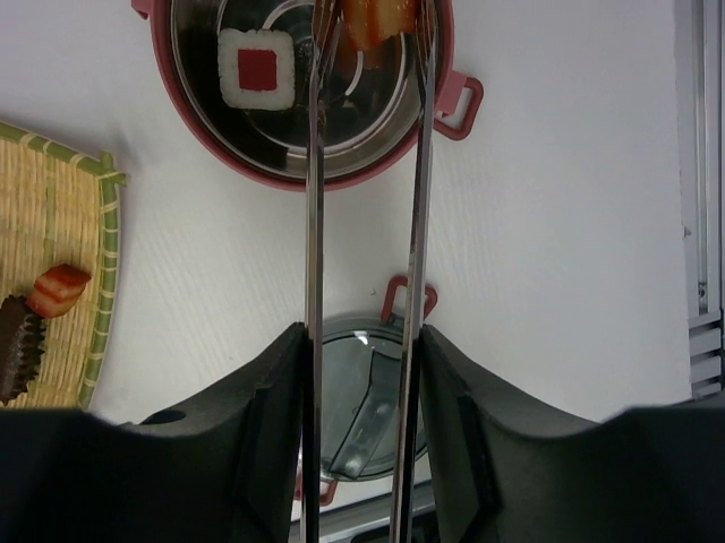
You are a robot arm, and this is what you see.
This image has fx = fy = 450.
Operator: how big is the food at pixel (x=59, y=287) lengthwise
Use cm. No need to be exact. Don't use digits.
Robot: four centimetres
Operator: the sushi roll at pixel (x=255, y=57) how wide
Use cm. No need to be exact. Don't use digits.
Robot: four centimetres
